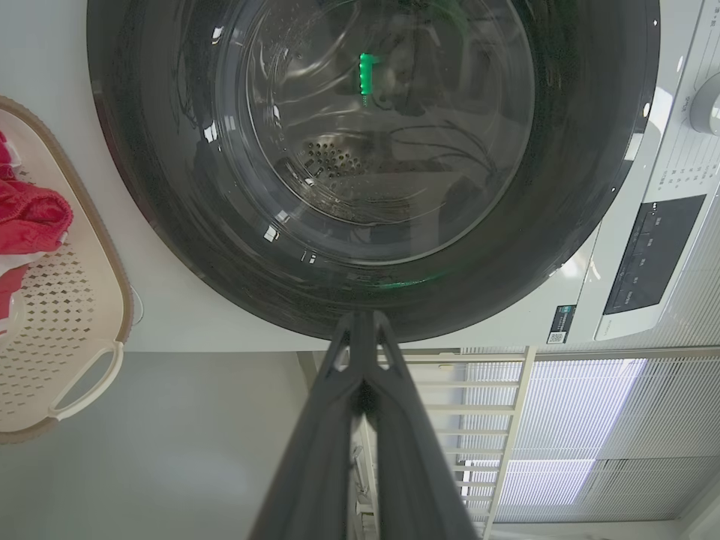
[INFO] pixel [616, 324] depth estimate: 463 mm.
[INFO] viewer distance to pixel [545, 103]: 305 mm.
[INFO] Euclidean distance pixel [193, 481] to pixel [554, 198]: 916 mm.
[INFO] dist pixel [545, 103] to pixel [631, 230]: 187 mm.
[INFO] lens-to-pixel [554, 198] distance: 331 mm.
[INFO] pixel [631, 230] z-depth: 386 mm.
